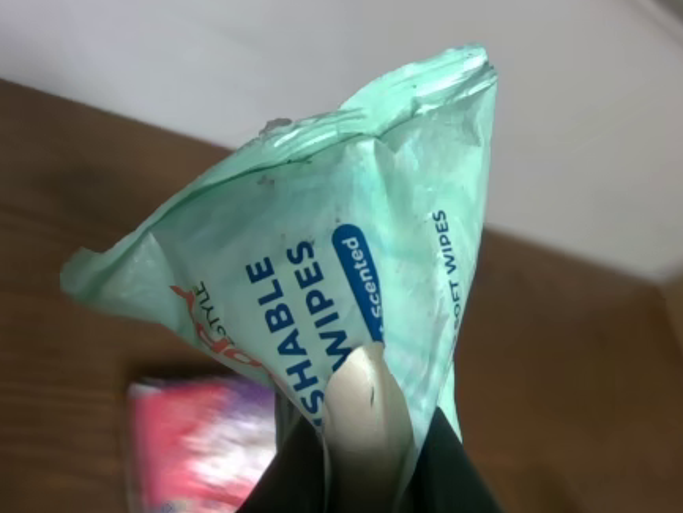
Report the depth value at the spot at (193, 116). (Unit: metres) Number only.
0.551
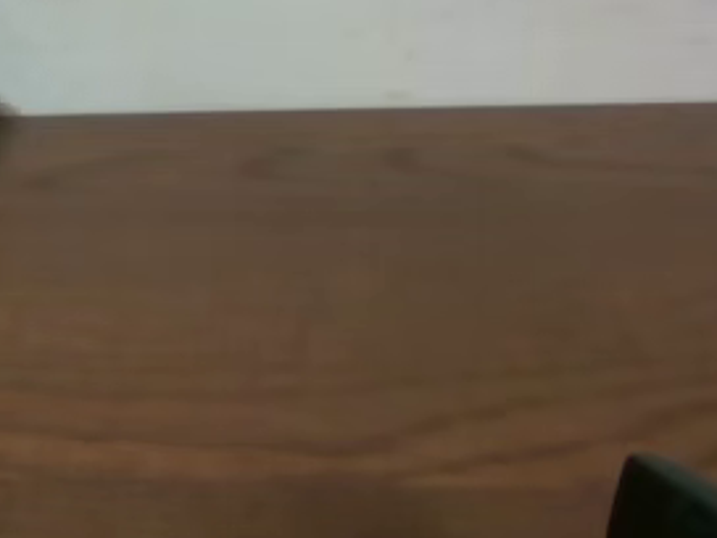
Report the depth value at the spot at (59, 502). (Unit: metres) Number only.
0.302
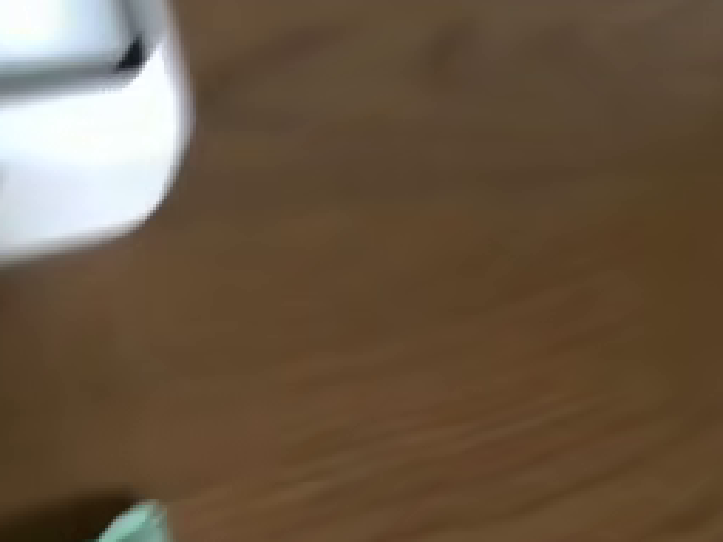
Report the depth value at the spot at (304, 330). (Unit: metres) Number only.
0.360
